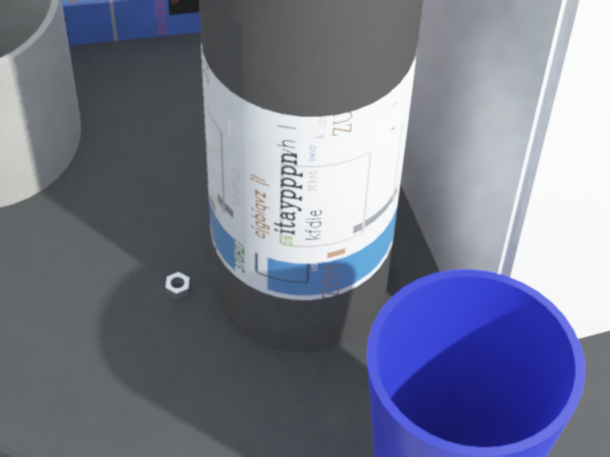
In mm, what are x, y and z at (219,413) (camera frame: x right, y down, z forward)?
(-35, 76, 567)

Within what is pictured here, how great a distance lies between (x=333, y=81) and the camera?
45.2cm

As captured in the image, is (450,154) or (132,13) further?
(132,13)

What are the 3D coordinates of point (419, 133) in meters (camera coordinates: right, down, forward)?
(0.049, -0.041, 0.594)

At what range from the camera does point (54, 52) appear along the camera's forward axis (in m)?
0.589

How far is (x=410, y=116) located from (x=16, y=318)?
0.623ft

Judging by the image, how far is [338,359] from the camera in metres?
0.583

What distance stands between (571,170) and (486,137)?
3.9 cm

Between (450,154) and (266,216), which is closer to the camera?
(266,216)

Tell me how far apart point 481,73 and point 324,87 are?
0.252 ft

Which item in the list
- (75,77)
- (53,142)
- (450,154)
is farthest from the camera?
(75,77)

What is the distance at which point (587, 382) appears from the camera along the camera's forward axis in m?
0.580

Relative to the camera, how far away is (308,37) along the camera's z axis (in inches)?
17.14

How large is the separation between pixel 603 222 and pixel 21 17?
0.951 feet

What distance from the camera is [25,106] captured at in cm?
58.8

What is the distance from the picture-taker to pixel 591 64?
44.4 cm

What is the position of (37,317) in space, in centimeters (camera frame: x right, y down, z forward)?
(-11.4, 3.8, 59.2)

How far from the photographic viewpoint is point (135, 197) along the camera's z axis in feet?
2.075

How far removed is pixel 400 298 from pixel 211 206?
0.360 ft

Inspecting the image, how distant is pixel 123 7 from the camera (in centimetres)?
67.3

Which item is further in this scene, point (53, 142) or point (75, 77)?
point (75, 77)

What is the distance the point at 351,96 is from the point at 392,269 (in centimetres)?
16.5

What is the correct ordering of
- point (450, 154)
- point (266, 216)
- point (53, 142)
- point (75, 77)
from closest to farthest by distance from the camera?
point (266, 216), point (450, 154), point (53, 142), point (75, 77)
